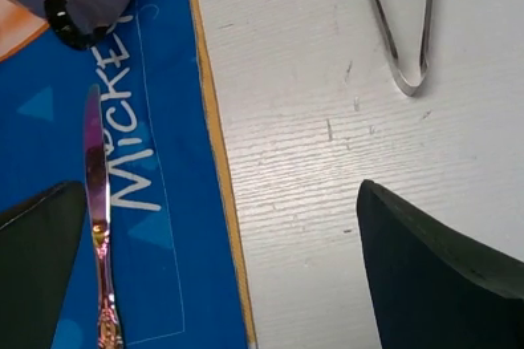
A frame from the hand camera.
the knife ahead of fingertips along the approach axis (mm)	94
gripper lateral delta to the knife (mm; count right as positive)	-99
